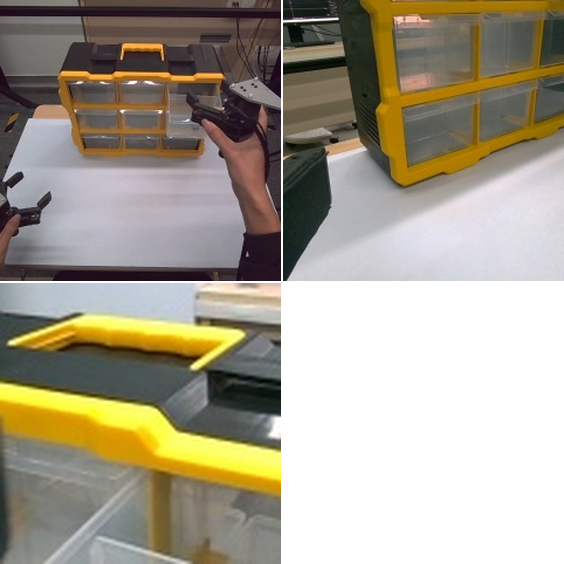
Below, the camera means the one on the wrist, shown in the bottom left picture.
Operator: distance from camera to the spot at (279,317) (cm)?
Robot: 132.7
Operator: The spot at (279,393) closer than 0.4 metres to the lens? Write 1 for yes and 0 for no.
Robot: 1
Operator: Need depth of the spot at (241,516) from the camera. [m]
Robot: 0.216
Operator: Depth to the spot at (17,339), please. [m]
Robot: 0.322
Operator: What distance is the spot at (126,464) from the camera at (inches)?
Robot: 8.6
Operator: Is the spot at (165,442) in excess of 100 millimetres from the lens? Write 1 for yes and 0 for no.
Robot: 1
